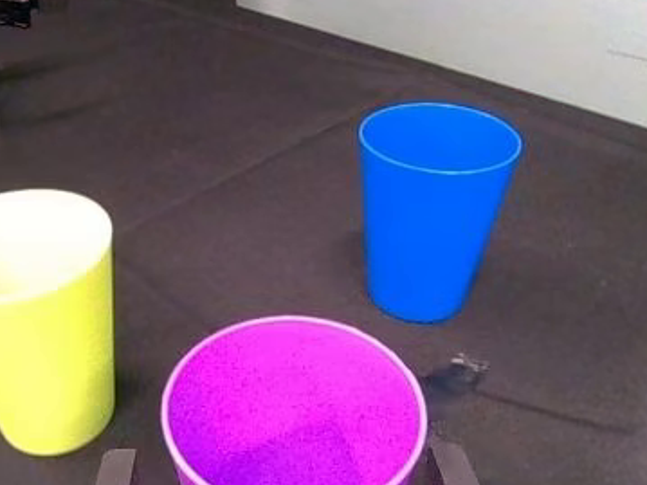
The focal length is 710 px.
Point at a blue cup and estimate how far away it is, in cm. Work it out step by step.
Pixel: (417, 251)
Edge pixels: (440, 103), (440, 320)
Span in pixels = 320 − 103 = 217 px
Actual span ≈ 9.5 cm
Distance from the camera = focal length × actual span / span in pixels = 710 × 9.5 / 217 = 31.1 cm
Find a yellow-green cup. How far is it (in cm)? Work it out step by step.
Pixel: (11, 269)
Edge pixels: (10, 192), (16, 448)
Span in pixels = √((16 − 10)² + (448 − 192)²) = 256 px
Actual span ≈ 9.3 cm
Distance from the camera = focal length × actual span / span in pixels = 710 × 9.3 / 256 = 25.8 cm
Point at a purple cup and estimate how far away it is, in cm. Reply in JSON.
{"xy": [292, 417], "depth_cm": 21.3}
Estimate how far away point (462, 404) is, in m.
0.275
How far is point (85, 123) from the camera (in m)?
0.493
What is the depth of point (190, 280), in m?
0.344
